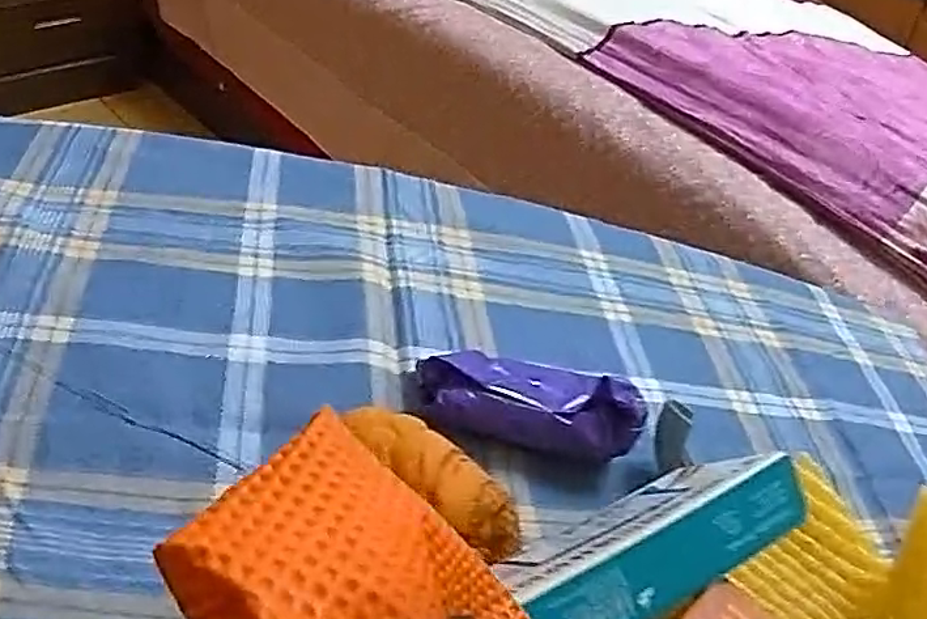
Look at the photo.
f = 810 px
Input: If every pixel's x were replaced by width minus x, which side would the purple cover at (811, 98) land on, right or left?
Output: Left.
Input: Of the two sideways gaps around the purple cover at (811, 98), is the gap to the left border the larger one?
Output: Yes.
